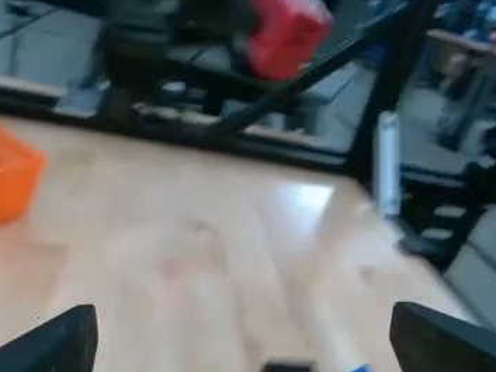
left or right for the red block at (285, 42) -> Right
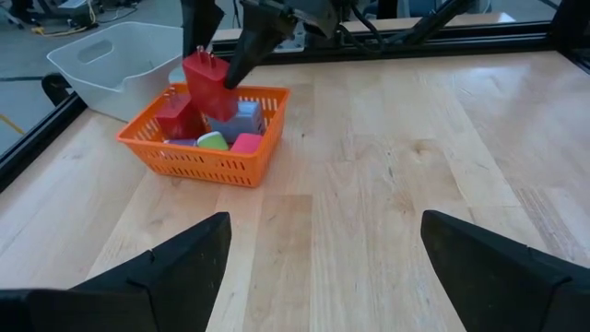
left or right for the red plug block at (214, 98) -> Left
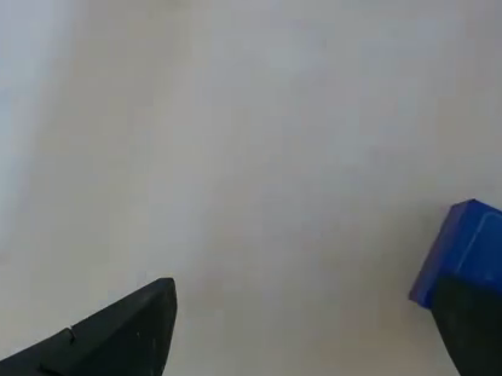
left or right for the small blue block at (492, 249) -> Right
